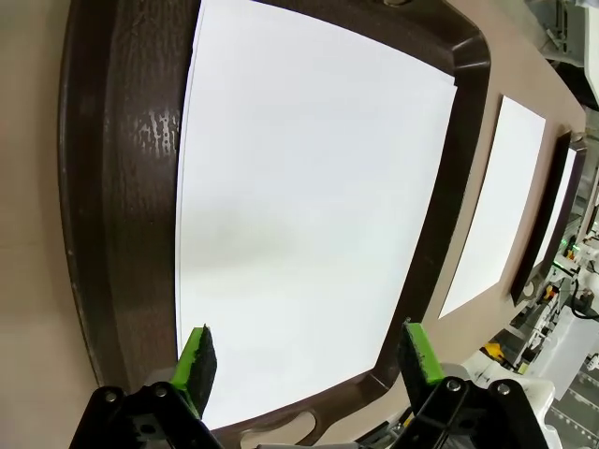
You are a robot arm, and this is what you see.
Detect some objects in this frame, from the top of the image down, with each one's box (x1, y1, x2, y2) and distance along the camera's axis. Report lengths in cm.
white paper sheet: [176, 0, 455, 428]; 19.6 cm
dark brown tray: [59, 0, 490, 446]; 12.3 cm
white paper sheet: [440, 96, 546, 317]; 36.9 cm
dark brown tray: [510, 132, 587, 305]; 58.0 cm
white paper sheet: [533, 149, 577, 267]; 61.3 cm

